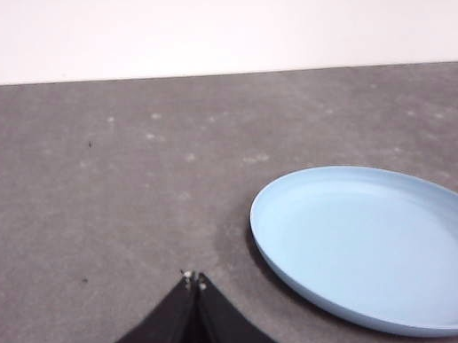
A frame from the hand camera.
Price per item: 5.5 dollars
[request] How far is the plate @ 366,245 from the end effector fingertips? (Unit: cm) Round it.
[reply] 25 centimeters
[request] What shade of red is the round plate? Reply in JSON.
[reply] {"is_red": false, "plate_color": "light blue"}
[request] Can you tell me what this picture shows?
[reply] A light blue plate sits on a brownish-grey speckled surface, with the dark tip of a gripper visible at the bottom edge.
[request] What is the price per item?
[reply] 5.5 dollars
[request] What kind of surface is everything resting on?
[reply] A brownish-grey speckled surface
